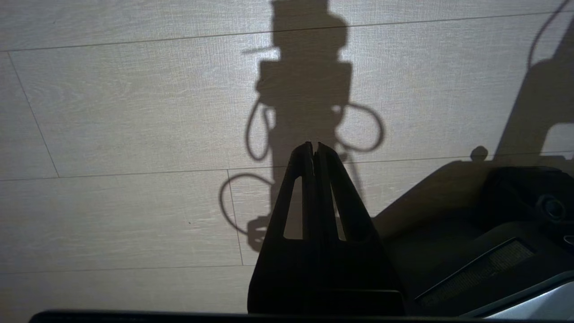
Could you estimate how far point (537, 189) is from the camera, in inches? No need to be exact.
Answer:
about 14 inches
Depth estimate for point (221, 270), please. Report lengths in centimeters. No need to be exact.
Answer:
about 55 centimeters
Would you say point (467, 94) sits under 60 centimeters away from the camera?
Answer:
yep
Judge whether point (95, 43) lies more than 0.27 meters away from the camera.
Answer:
yep
